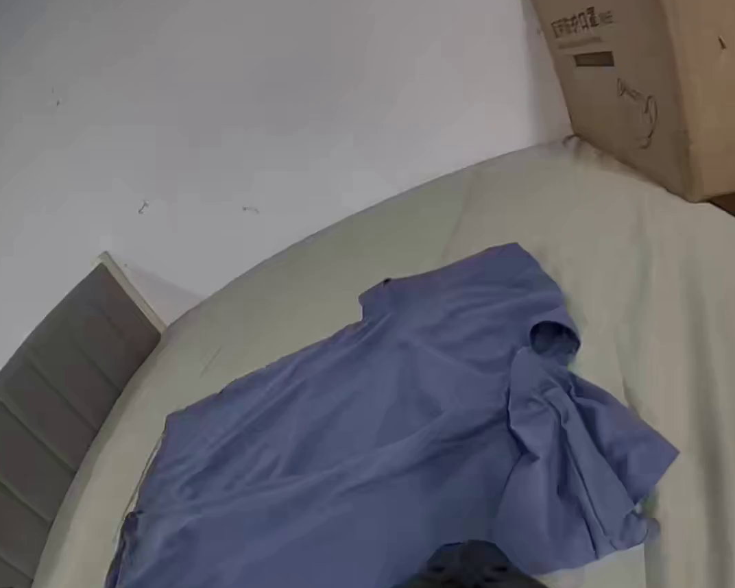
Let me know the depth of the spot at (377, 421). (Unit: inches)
13.6 inches

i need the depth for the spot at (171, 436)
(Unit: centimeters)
58.8 centimeters

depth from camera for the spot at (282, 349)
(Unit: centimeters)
60.7 centimeters

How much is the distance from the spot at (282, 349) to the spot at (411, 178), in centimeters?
66.3 centimeters

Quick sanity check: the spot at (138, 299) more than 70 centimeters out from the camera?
yes

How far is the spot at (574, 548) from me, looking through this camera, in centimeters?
16.3 centimeters

